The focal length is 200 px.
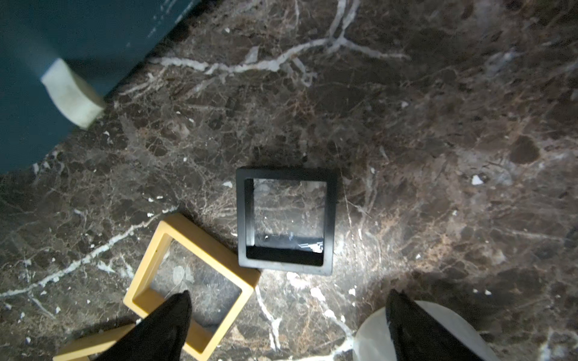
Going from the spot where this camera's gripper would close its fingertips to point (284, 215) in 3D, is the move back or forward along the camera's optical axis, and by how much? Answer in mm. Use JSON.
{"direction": "forward", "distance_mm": 66}

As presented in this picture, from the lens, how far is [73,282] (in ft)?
0.685

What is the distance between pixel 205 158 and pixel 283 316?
0.464 feet

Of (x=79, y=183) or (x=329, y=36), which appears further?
(x=79, y=183)

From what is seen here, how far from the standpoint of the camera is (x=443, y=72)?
0.422 feet

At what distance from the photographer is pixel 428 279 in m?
0.151

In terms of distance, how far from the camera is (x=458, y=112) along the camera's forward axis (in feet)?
0.429

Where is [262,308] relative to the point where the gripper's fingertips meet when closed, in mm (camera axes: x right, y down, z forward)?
(-22, 50, 84)

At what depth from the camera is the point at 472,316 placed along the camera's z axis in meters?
0.151

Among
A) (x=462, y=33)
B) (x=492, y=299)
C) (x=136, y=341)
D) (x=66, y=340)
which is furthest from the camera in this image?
(x=66, y=340)

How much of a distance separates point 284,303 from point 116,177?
0.594ft

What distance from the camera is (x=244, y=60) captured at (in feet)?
0.480

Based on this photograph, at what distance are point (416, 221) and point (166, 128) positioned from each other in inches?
8.04

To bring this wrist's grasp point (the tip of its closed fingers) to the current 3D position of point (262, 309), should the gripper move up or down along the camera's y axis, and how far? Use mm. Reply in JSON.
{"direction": "down", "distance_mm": 51}

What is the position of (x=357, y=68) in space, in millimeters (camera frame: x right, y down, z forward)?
(48, -73, 136)

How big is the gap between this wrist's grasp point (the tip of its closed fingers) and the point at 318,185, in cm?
8.1

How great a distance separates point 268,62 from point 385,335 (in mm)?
205

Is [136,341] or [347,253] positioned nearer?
[136,341]

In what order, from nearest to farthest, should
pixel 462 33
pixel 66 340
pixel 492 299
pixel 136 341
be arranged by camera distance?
pixel 136 341, pixel 462 33, pixel 492 299, pixel 66 340

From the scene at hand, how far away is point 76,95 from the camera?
0.081 meters

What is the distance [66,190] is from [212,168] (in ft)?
0.495

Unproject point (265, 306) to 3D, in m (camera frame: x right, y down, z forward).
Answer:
(-0.018, 0.099, 0.178)

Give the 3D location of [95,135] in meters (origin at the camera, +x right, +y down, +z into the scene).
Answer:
(-0.166, -0.041, 0.176)

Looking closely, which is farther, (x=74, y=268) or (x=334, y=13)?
(x=74, y=268)

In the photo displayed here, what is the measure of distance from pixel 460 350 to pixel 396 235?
0.095 metres

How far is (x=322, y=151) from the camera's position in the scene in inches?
5.85

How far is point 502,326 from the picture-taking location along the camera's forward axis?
0.487 feet
